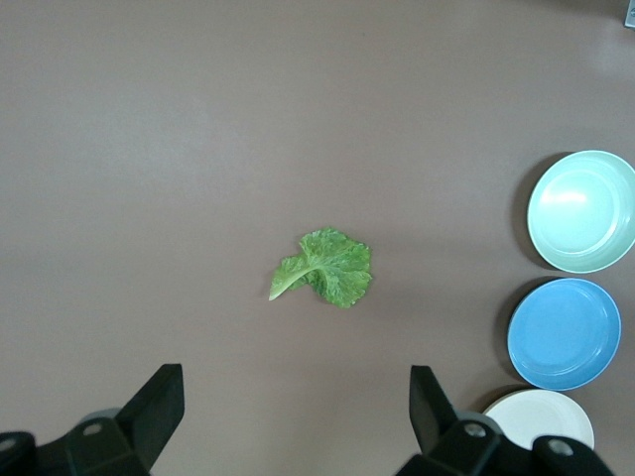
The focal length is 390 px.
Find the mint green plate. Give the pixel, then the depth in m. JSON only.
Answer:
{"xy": [583, 210], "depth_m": 0.636}

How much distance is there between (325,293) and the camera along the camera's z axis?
61.5cm

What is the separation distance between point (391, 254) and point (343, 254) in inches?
3.24

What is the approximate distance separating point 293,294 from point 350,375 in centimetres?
17.3

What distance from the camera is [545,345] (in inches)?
26.12

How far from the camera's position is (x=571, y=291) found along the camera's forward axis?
65.1cm

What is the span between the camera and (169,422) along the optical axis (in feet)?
0.451

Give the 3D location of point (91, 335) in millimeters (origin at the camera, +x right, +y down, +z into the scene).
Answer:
(-369, 151, 614)

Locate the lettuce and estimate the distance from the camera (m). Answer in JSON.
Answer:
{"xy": [326, 267], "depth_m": 0.606}

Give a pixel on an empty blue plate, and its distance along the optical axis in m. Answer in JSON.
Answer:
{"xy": [564, 332], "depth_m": 0.663}

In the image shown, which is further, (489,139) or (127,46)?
(489,139)

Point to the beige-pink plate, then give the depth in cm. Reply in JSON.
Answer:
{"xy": [541, 416], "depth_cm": 68.0}

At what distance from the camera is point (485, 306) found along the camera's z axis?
2.144ft

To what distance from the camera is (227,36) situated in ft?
1.865

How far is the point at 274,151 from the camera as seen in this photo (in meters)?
0.596

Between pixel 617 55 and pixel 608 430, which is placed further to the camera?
pixel 608 430

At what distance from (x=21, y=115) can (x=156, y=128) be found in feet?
0.640

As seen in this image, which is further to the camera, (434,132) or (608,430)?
(608,430)

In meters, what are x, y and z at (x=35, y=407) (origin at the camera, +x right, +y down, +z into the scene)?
(-0.467, 0.270, 0.623)

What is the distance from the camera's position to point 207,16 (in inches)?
22.16

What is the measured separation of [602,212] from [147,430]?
0.747 m
